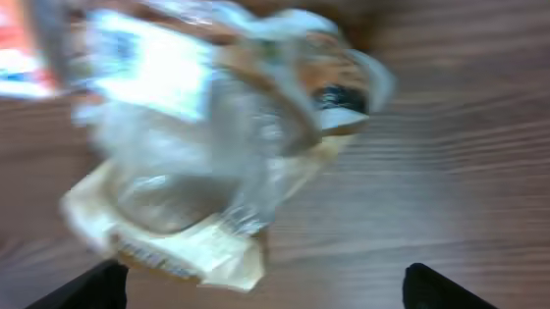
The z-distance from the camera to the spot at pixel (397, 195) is 19 centimeters.
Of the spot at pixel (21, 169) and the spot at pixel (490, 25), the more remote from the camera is the spot at pixel (21, 169).
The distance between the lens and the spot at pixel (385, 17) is 15 centimeters.
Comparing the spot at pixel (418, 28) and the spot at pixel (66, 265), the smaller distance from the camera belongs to the spot at pixel (418, 28).
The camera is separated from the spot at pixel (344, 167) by 19 centimeters.
